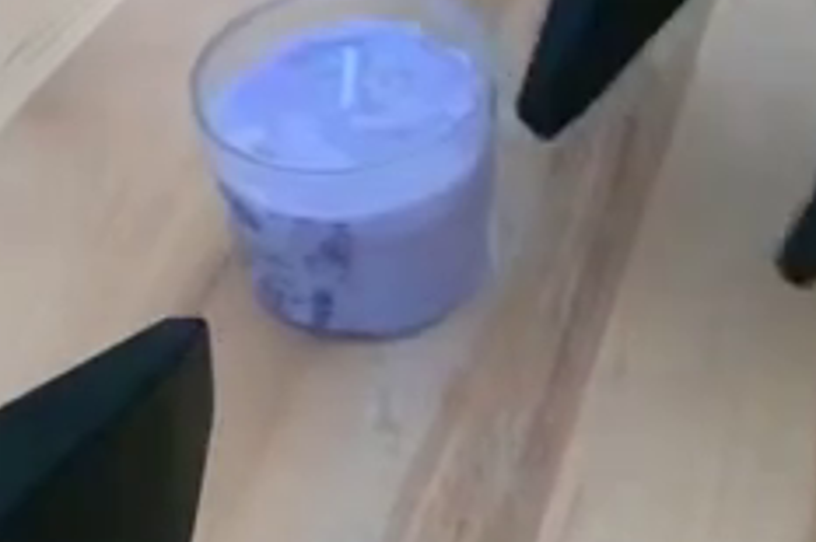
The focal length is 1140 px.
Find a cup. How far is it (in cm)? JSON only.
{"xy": [337, 190], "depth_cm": 17.5}
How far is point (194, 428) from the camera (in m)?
0.101
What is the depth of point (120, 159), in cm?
24.1
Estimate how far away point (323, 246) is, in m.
0.182
